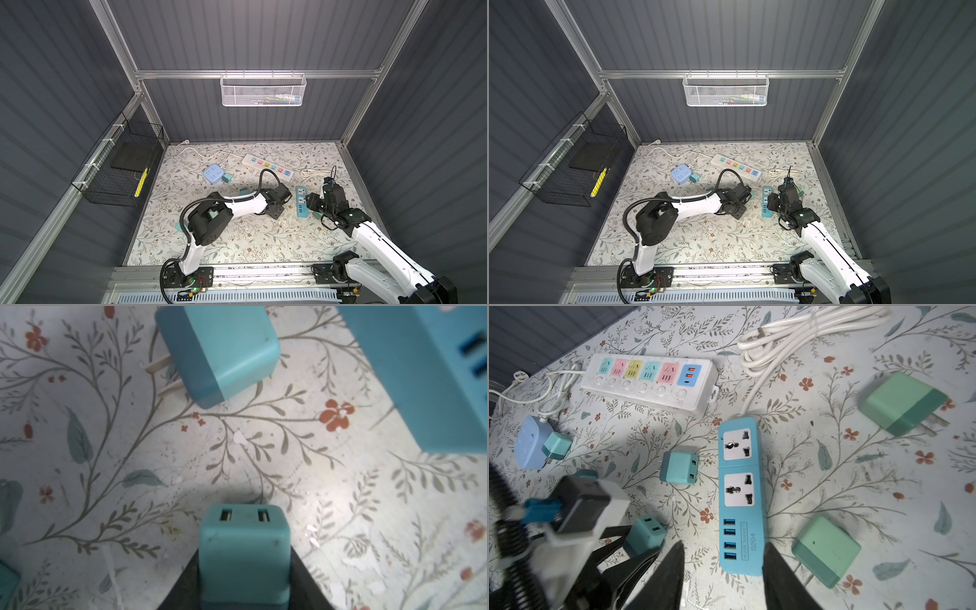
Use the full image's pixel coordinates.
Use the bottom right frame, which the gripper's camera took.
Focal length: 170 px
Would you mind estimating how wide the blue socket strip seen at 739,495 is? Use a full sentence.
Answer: The true width of the blue socket strip seen at 739,495 is 2.0 in.
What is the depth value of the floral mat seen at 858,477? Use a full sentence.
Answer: Relative to the camera, the floral mat seen at 858,477 sits at a depth of 7.0 in.
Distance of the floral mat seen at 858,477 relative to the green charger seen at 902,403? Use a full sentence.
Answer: As the crow flies, the green charger seen at 902,403 to the floral mat seen at 858,477 is 2.9 in.
